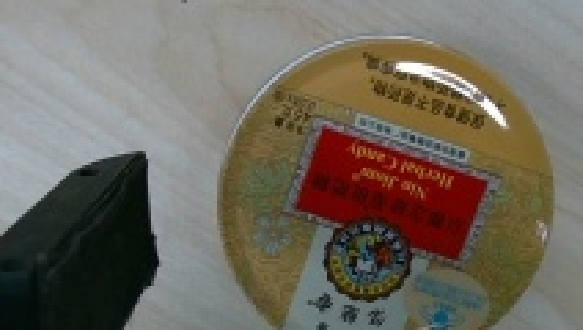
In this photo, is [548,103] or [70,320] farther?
[548,103]

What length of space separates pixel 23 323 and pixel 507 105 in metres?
0.094

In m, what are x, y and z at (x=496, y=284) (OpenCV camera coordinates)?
(0.043, 0.025, 0.125)

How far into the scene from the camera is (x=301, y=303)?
0.127m

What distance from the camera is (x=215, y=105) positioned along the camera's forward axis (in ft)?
0.469

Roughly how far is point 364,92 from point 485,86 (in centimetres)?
2.4

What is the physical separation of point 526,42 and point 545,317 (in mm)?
70

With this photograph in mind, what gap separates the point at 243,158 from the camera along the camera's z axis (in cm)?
12.2

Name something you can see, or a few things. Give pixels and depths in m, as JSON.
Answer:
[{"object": "tin", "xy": [386, 199], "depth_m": 0.122}]

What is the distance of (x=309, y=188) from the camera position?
0.122 metres

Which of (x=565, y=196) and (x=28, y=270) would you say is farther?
(x=565, y=196)

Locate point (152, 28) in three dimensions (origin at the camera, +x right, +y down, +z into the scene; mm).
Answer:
(-32, -32, 140)

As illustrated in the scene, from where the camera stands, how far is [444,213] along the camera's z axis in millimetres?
122

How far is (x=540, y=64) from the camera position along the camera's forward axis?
0.139 metres

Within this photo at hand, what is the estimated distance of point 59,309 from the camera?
0.221ft

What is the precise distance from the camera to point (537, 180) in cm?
12.0

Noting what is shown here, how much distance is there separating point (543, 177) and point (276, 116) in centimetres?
5.6

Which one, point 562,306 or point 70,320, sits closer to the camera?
point 70,320
